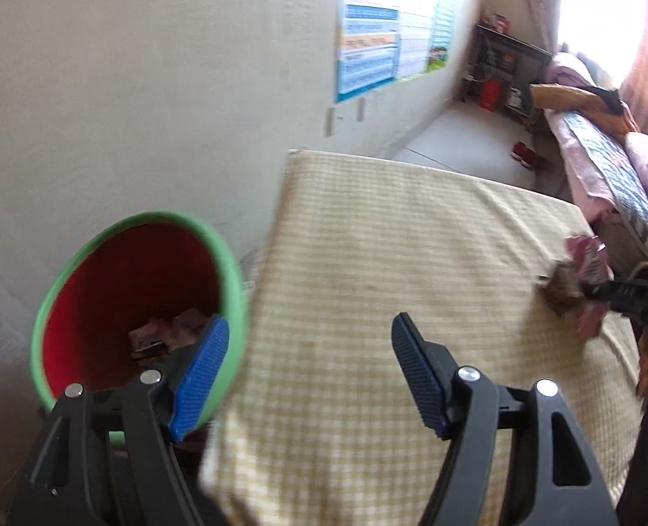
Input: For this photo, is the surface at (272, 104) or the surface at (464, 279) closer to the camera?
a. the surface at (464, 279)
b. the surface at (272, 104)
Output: a. the surface at (464, 279)
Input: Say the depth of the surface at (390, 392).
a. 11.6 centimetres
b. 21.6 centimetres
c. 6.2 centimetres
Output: b. 21.6 centimetres
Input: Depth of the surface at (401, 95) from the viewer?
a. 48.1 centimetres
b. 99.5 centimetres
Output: b. 99.5 centimetres
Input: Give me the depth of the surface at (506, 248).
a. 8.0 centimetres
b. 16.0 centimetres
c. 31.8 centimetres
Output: c. 31.8 centimetres
